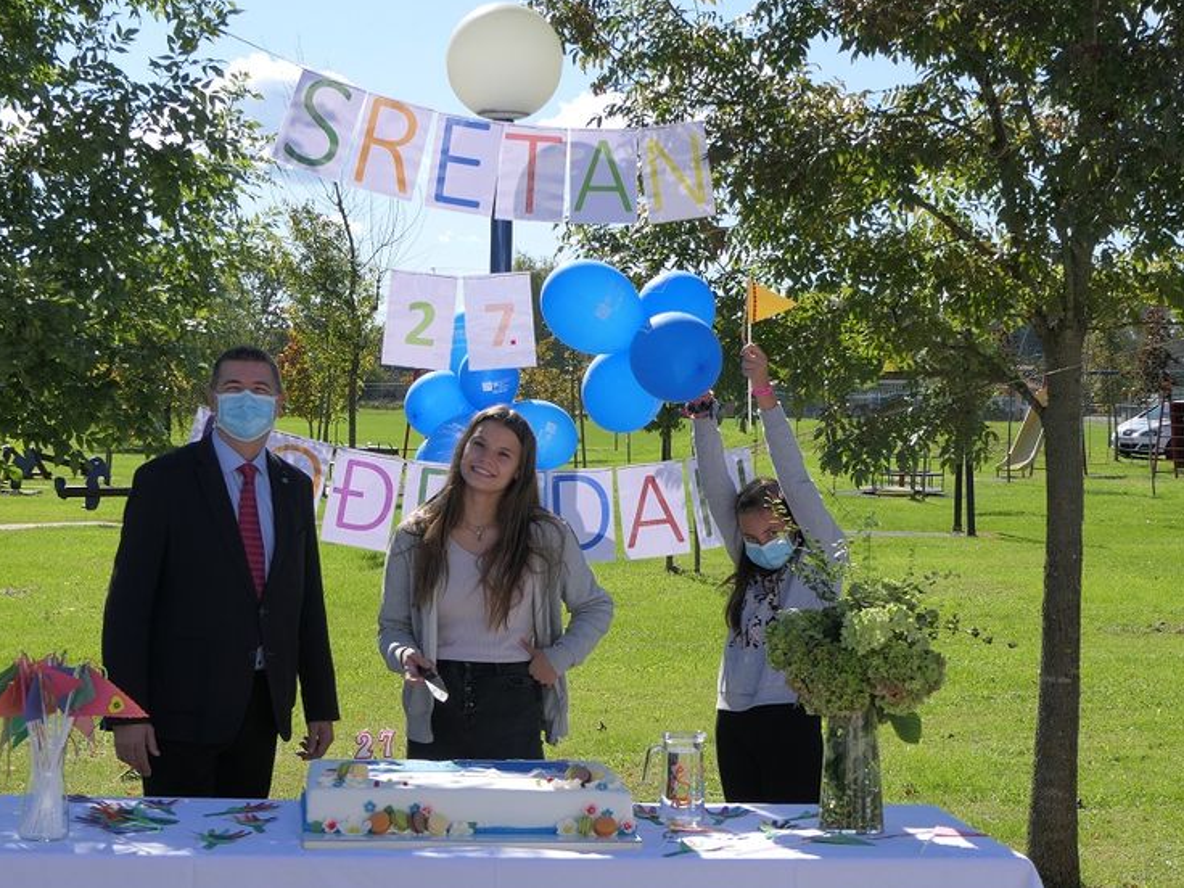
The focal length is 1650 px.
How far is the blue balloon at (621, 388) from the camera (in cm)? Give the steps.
Edge pixels: (595, 356), (644, 428)
Physical size ≈ 29.0 cm
Apparent size = √((644 - 595)² + (428 - 356)²) = 87 px
Depth = focal length × physical size / apparent size = 1650 × 29.0 / 87 = 550.0 cm
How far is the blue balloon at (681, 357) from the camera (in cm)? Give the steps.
Edge pixels: (628, 357), (722, 357)
Physical size ≈ 28.8 cm
Apparent size = 722 - 628 = 94 px
Depth = focal length × physical size / apparent size = 1650 × 28.8 / 94 = 505.5 cm
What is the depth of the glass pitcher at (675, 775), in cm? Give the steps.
Edge pixels: (674, 731), (674, 831)
Physical size ≈ 22.5 cm
Apparent size = 831 - 731 = 100 px
Depth = focal length × physical size / apparent size = 1650 × 22.5 / 100 = 371.2 cm
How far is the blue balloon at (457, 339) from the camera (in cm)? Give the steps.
Edge pixels: (462, 311), (457, 373)
Physical size ≈ 21.2 cm
Apparent size = √((462 - 457)² + (373 - 311)²) = 62 px
Depth = focal length × physical size / apparent size = 1650 × 21.2 / 62 = 564.2 cm
